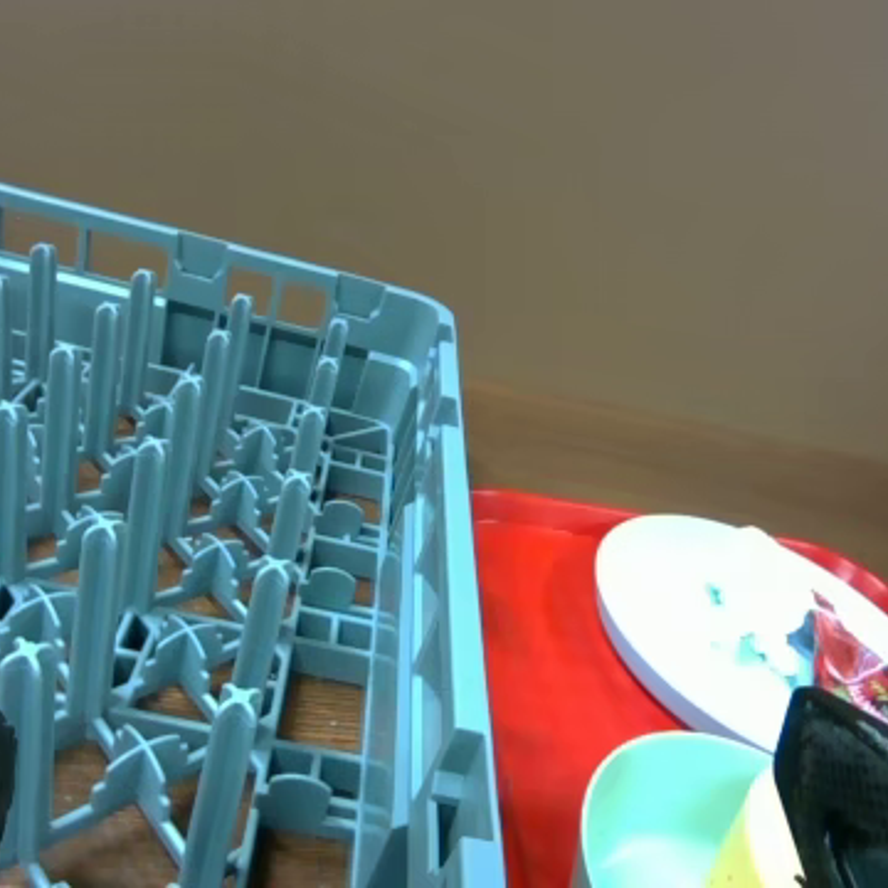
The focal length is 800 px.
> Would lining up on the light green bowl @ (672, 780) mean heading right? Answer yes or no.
Yes.
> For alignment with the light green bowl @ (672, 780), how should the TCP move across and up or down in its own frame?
10.0 cm to the right, 16.2 cm down.
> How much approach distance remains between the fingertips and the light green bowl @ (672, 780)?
13.4 cm.
